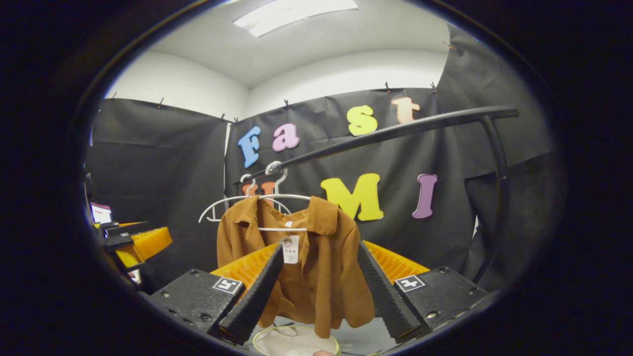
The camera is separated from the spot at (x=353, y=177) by 35.2 in.
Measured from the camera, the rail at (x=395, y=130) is 6.5 in away.
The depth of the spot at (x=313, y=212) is 14.0 in.
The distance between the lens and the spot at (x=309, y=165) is 37.8 in.
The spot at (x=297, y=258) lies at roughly 13.2 in from the camera.
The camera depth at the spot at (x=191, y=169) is 34.0 in.
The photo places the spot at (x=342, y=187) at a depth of 35.2 in.
